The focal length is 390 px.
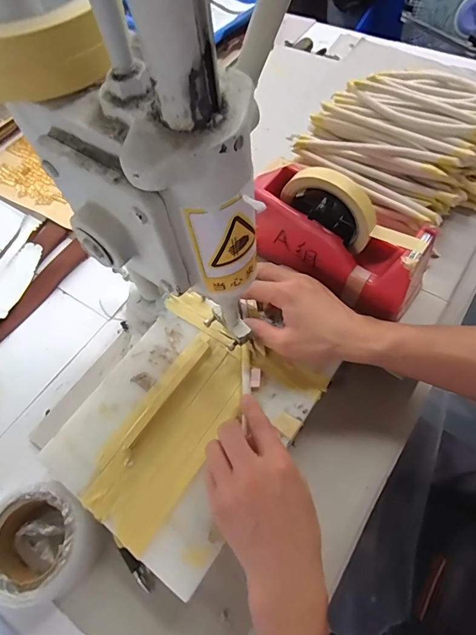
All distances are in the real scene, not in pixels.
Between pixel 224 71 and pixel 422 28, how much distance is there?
1.545 m

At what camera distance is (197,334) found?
0.440 meters

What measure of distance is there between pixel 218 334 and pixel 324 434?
0.165 meters

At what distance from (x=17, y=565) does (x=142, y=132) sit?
1.356 feet

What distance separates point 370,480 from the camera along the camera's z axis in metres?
0.413

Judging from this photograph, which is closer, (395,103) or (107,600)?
(107,600)

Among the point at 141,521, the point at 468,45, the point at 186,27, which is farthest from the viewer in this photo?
the point at 468,45

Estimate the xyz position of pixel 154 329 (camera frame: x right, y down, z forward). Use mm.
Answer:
(-96, 14, 447)

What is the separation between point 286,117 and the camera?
68.9cm

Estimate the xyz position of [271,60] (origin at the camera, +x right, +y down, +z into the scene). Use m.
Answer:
(0.057, -0.439, 0.666)

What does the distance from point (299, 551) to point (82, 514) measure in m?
0.215

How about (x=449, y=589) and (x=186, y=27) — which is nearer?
(x=186, y=27)

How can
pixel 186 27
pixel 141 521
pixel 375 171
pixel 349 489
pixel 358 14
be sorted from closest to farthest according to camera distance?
pixel 186 27, pixel 141 521, pixel 349 489, pixel 375 171, pixel 358 14

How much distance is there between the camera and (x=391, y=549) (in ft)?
1.588

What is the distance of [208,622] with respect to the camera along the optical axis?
1.184 ft

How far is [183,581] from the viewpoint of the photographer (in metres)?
0.329

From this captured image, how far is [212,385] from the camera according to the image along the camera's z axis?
0.407m

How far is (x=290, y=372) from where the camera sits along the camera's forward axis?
408 millimetres

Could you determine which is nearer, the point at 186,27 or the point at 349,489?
the point at 186,27

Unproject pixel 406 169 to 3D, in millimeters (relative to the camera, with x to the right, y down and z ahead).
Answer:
(189, -166, 439)

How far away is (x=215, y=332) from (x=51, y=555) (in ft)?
0.908

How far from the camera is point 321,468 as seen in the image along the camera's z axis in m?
0.421

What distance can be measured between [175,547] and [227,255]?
10.28 inches
